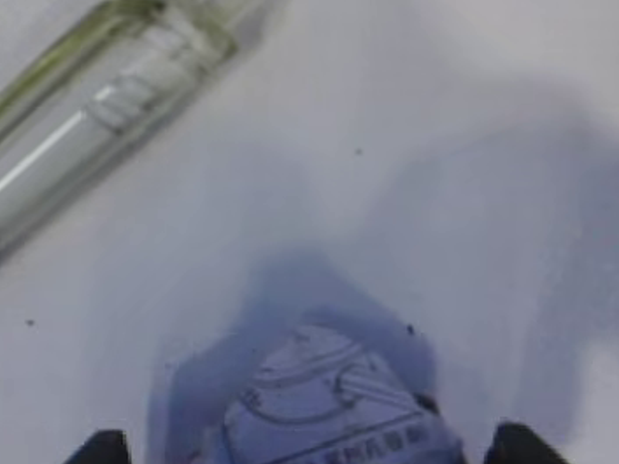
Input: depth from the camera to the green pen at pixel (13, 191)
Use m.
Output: 0.112 m.
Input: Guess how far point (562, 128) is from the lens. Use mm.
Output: 118 mm.
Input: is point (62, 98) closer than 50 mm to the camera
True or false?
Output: False.
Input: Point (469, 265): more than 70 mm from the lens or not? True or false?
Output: True.
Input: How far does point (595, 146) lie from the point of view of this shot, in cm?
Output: 11.9 cm.
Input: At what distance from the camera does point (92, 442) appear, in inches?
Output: 4.2 in.
